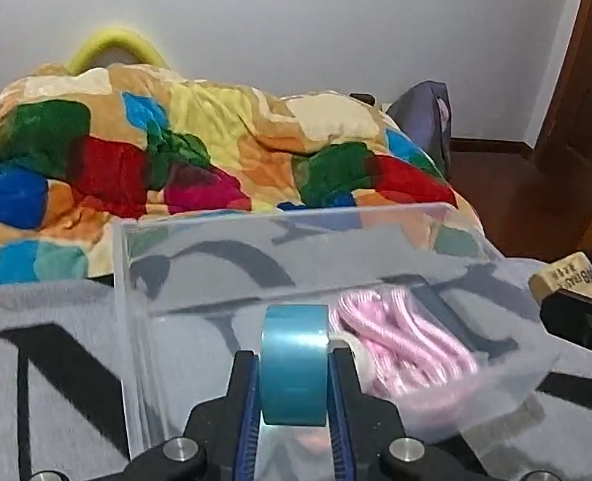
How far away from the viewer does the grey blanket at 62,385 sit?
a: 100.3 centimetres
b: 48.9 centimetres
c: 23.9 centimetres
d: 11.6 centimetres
c
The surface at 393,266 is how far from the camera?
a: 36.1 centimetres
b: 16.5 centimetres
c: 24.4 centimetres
a
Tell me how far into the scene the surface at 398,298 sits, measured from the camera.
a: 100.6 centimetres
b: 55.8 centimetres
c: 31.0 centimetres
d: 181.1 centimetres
c
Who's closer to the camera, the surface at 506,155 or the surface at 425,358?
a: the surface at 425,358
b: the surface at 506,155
a
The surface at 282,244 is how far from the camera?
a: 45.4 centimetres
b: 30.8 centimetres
b
